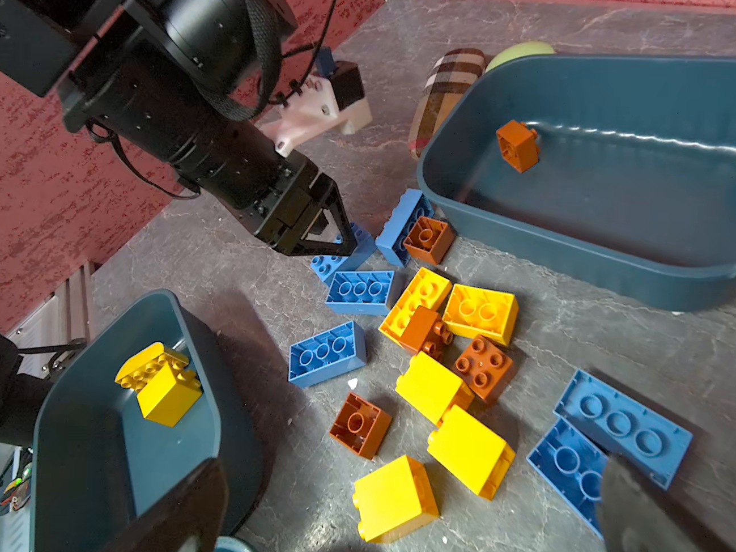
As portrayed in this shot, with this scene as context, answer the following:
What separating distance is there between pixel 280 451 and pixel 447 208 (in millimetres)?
229

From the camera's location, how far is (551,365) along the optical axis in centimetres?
25.2

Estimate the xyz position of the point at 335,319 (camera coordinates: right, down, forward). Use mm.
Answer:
(-28, 38, 370)

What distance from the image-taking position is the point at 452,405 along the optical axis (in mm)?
246

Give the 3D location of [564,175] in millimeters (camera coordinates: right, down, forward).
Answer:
(173, -82, 317)

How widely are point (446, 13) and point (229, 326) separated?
20.75 inches

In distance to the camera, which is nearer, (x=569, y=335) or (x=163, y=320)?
(x=569, y=335)

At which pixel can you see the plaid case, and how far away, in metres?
[449,86], 0.406 metres

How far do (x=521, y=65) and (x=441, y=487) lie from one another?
1.075 ft

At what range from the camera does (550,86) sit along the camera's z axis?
32.1cm

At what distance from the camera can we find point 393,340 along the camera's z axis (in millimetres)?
312

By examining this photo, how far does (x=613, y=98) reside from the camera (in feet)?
0.953

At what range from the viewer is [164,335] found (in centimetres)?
44.8

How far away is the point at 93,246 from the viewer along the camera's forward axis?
27.49 inches

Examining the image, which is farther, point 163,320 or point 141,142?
point 163,320

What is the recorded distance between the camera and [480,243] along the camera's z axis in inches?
12.95

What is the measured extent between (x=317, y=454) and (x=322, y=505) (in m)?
0.034

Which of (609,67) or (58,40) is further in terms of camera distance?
(609,67)
